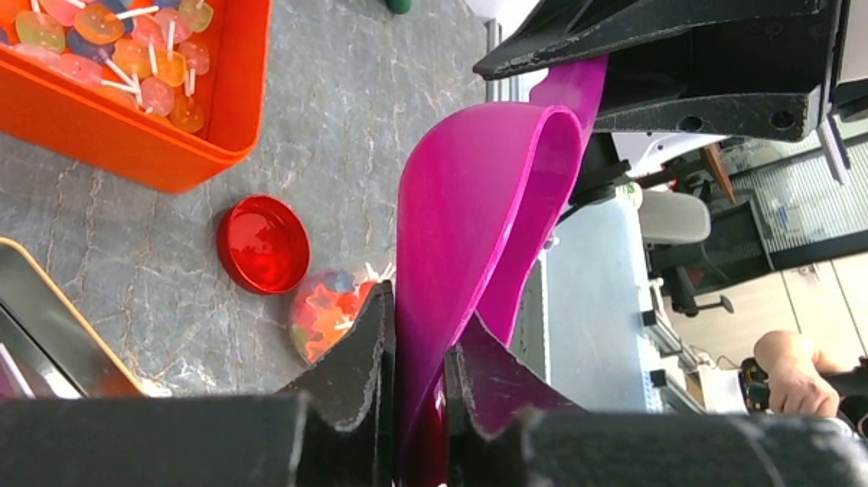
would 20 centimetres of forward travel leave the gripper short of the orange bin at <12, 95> no
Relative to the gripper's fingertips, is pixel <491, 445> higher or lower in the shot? lower
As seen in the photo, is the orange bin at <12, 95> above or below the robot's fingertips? above
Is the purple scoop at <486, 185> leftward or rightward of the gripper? right
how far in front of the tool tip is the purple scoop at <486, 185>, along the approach 0.5 centimetres
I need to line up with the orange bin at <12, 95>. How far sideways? left 17.8 centimetres
